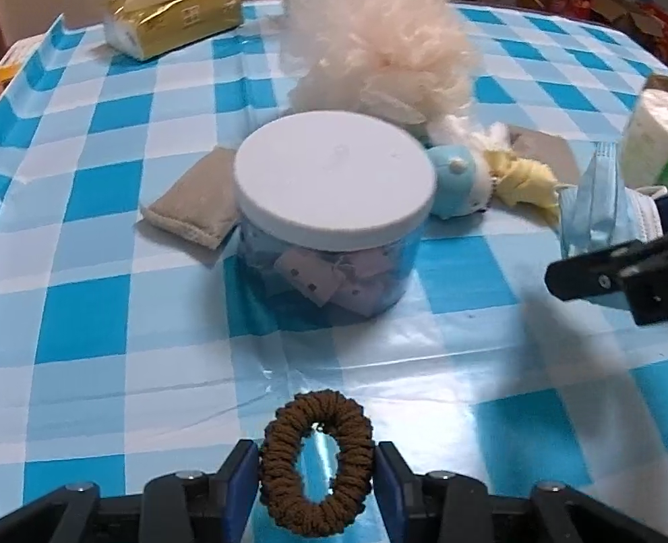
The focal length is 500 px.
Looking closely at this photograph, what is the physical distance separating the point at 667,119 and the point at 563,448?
220mm

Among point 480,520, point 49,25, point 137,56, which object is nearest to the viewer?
point 480,520

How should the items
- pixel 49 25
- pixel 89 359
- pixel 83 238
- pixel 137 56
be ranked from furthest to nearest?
1. pixel 49 25
2. pixel 137 56
3. pixel 83 238
4. pixel 89 359

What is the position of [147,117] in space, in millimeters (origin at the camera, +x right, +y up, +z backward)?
(-156, 135, -393)

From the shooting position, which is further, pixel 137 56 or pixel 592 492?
pixel 137 56

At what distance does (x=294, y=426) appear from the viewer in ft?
0.478

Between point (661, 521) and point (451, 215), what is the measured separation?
21.8 centimetres

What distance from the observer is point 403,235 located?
225 mm

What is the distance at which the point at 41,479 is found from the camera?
19.3 cm

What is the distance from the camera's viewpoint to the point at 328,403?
149 mm

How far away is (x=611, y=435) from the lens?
0.226m

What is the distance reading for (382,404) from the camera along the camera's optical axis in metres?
0.234

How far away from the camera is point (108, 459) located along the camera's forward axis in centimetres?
20.5

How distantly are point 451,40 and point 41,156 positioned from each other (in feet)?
1.088

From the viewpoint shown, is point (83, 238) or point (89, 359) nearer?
point (89, 359)

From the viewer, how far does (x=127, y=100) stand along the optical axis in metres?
0.414

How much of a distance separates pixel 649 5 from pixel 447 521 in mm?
4138

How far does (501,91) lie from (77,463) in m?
0.469

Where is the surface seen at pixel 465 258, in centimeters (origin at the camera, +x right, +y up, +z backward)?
(8.0, 0.9, -30.2)

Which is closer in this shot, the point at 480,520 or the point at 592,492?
the point at 480,520

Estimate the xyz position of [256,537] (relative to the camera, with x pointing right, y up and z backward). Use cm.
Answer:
(-3.2, -11.1, -18.7)

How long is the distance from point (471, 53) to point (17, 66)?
1.481 feet

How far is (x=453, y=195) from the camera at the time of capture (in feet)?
0.977
